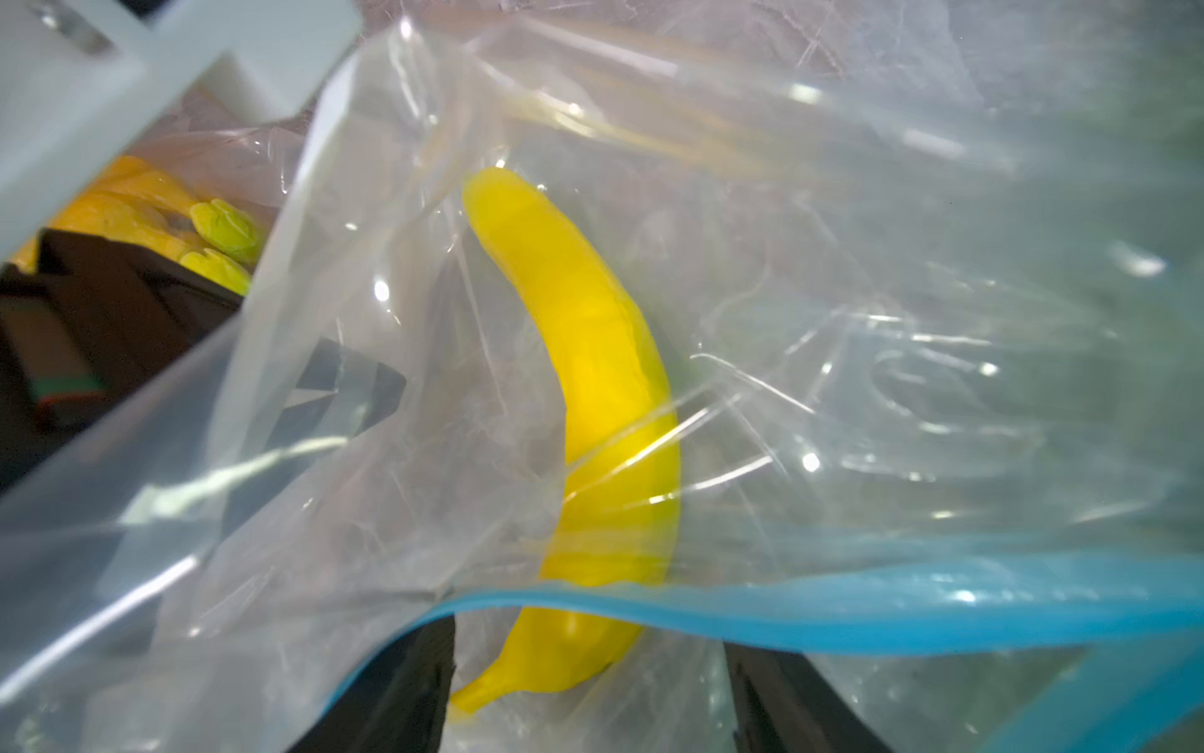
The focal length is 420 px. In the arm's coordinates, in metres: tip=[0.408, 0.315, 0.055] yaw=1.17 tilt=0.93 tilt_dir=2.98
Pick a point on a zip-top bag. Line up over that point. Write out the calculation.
Zip-top bag: at (848, 293)
Going straight down, the gripper lands at: (628, 600)
Gap right in the picture ~ 0.079 m
Gap up in the picture ~ 0.089 m
Picture right, in the arm's axes = (cos(yaw), sin(yaw)) = (cos(1.17), sin(1.17)) = (0.390, 0.921)
Picture up, in the arm's axes = (-sin(yaw), cos(yaw)) = (-0.921, 0.390)
Move = gap right * picture right + gap up * picture up = 0.079 * (0.390, 0.921) + 0.089 * (-0.921, 0.390) = (-0.051, 0.107) m
Goal = tip + move = (0.408, 0.315) + (-0.051, 0.107) = (0.357, 0.422) m
Distance to move = sqrt((-0.051)**2 + 0.107**2) = 0.119 m
Lined up before moving (within 0.02 m)? 0.119 >= 0.02, so no
